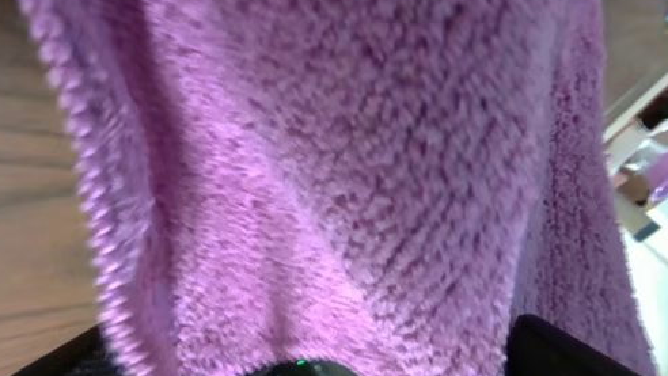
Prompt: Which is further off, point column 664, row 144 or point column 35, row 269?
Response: Point column 664, row 144.

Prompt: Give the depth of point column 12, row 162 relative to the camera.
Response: About 10.8cm.

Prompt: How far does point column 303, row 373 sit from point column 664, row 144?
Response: About 106.7cm.

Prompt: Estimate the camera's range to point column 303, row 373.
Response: About 42.4cm.

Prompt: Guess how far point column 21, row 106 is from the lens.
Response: About 9.8cm.

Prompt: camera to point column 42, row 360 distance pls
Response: About 7.3cm.

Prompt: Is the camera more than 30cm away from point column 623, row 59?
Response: Yes.

